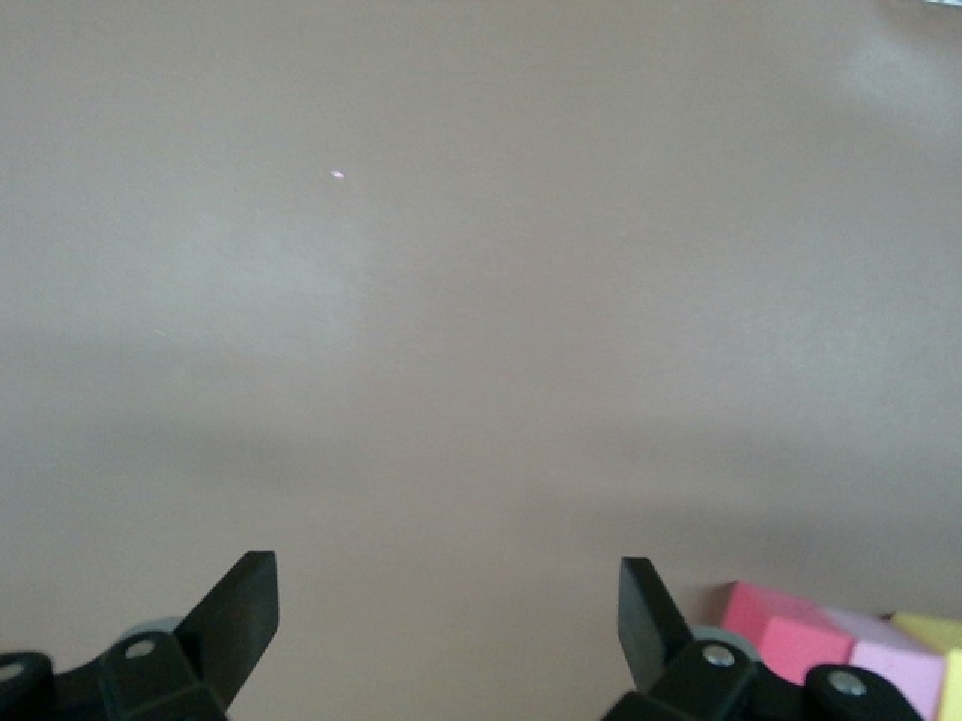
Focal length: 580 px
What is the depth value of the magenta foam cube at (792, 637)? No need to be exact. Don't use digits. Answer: Forty-one centimetres.
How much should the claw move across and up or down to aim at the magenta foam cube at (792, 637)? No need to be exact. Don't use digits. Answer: Twenty-three centimetres to the right, fifteen centimetres down.
